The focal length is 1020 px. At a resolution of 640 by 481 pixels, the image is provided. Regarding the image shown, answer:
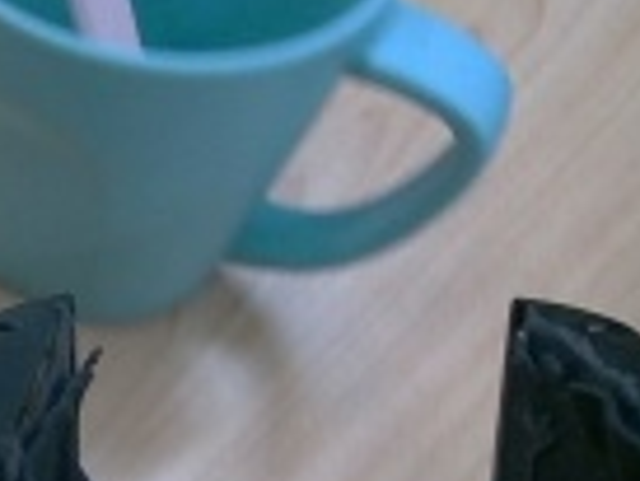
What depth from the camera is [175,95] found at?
0.158 metres

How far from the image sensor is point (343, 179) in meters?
0.280

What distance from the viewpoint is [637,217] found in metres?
0.306

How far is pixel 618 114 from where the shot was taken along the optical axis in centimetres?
32.6

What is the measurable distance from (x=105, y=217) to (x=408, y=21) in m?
0.065

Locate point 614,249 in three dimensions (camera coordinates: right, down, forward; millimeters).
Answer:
(81, 4, 297)

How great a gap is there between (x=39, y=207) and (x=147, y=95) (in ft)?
0.156

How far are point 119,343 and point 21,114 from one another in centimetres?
8.0

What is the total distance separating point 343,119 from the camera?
29.0cm

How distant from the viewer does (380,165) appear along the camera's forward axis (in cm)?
28.6

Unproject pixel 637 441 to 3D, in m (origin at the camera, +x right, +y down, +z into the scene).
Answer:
(0.025, 0.016, 0.082)

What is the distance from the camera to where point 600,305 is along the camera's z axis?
0.932 ft

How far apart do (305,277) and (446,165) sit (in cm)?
6.9

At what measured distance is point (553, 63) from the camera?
329 millimetres

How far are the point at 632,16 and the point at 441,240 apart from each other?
0.399ft

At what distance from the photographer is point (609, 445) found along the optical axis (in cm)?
8.6

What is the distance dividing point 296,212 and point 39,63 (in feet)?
0.301

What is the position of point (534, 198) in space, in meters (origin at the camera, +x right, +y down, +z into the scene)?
(0.059, -0.011, 0.298)
